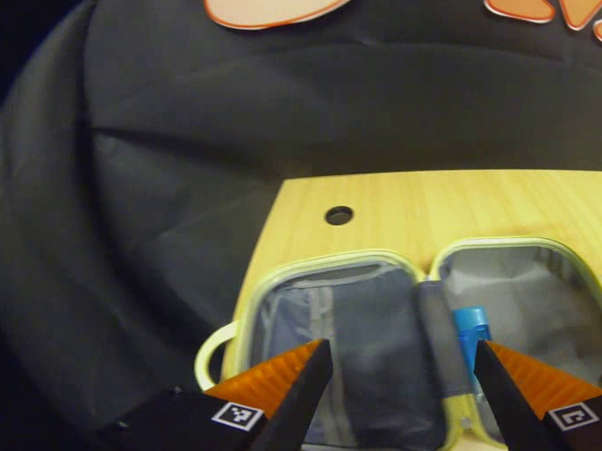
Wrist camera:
Input: How much distance separates the camera from the spot at 243,296 in millimetres? A rough figure will do.
Output: 443 mm
Input: Work out how much farther the wooden table seen at 477,206 lies from the camera than the blue bottle seen at 468,327 does. I need it in millimetres. A rough figure will do.
Output: 227 mm
Input: Which is nearest the camera out of the spot at 200,177 and the spot at 460,214?
Output: the spot at 460,214
Input: Checking: how far is the spot at 402,198 from my camera right now in millimetres? A rough figure will do.
Output: 532 mm
